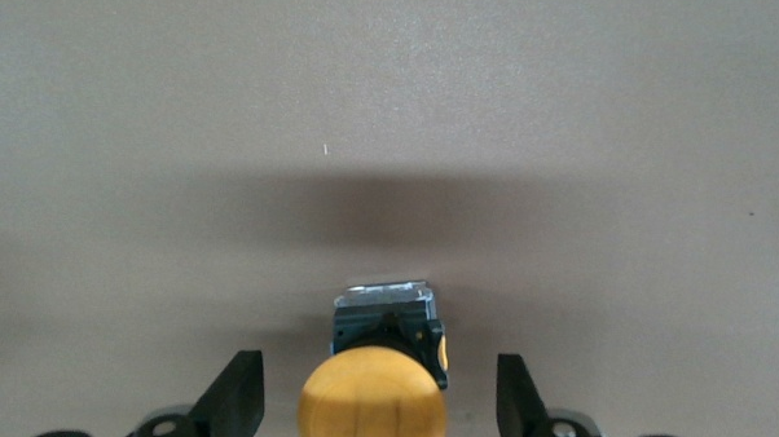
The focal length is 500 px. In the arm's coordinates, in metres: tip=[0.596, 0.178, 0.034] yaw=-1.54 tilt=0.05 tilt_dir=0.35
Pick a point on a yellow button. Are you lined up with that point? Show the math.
Yellow button: pixel (373, 418)
Spot straight below the gripper: (384, 374)
Error right in the image ≈ 0.000 m
Error up in the image ≈ 0.006 m (as if seen from straight overhead; perspective puts the point's pixel below the landing spot)
Image right, in the arm's axes = (cos(yaw), sin(yaw)) = (cos(-1.54), sin(-1.54)) = (0.031, -1.000)
Image up, in the arm's axes = (-sin(yaw), cos(yaw)) = (1.000, 0.031)
Move = error right × image right + error up × image up = 0.000 × (0.031, -1.000) + 0.006 × (1.000, 0.031) = (0.006, 0.000) m
Target = tip + move = (0.596, 0.178) + (0.006, 0.000) = (0.602, 0.178) m
Length of the move = √(0.006² + 0.000²) = 0.006 m
Lined up (within 0.02 m)? 0.006 < 0.02, so yes
